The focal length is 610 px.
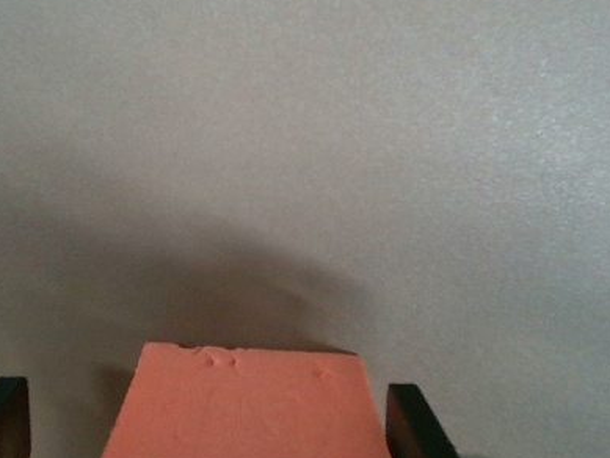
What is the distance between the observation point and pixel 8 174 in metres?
0.155

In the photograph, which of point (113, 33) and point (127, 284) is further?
point (127, 284)

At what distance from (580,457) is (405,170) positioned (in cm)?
10.5

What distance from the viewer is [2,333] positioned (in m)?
0.168

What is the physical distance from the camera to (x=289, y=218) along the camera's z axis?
6.51 inches

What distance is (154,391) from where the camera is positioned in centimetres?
15.0

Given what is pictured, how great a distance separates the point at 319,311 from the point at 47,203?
0.264ft

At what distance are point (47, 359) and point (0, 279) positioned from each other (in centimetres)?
2.7

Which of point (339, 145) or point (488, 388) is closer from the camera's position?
point (339, 145)

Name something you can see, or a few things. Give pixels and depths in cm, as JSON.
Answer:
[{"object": "orange cube", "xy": [245, 454], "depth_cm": 13.3}]

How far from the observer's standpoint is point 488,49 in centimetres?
15.6

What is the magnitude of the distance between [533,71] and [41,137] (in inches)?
5.08

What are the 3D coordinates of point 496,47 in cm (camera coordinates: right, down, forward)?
(4.8, -4.6, 15.6)

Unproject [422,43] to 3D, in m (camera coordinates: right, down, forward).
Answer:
(0.030, -0.047, 0.154)

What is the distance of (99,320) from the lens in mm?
170

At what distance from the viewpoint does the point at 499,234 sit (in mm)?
171

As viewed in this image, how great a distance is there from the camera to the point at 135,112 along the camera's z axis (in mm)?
153

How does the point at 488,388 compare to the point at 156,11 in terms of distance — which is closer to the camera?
the point at 156,11
